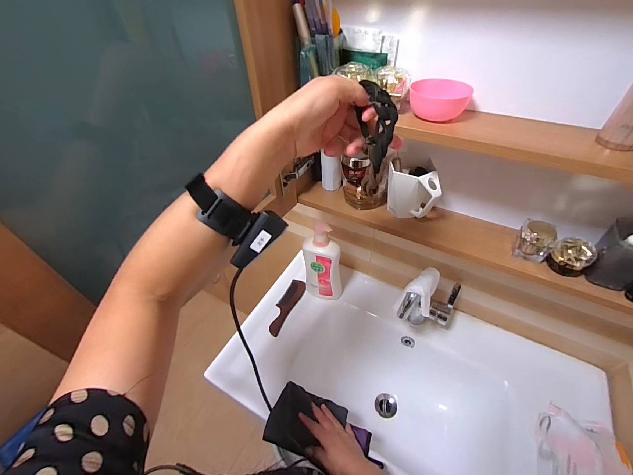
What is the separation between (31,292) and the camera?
11.33 inches

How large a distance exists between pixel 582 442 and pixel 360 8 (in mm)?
838

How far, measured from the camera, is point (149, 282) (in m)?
0.270

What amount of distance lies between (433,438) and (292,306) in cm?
48.2

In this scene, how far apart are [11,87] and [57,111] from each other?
84 mm

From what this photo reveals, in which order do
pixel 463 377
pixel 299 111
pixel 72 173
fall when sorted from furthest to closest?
1. pixel 463 377
2. pixel 72 173
3. pixel 299 111

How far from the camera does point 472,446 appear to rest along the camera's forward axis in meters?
0.650

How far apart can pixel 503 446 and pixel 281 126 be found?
78.5 cm

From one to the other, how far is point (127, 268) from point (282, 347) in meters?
0.551

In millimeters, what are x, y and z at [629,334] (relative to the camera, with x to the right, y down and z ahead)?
(637, 197, 580)

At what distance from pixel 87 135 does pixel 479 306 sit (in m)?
0.887

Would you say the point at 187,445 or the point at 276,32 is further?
the point at 187,445

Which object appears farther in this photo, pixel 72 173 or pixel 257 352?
pixel 257 352

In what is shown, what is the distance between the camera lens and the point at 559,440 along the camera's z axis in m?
0.531

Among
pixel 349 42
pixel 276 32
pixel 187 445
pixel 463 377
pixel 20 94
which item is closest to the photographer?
pixel 276 32

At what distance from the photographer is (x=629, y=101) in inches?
12.75

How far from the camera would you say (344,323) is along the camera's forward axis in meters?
0.855

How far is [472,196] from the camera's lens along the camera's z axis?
53.2 cm

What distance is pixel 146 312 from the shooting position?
26.3cm

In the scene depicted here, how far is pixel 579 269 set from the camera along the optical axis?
1.438 ft

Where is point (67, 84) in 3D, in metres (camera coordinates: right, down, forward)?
(-0.547, -0.338, 0.626)

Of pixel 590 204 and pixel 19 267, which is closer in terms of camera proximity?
pixel 19 267

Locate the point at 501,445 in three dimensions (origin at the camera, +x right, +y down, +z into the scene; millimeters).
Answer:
(402, 449, 617)
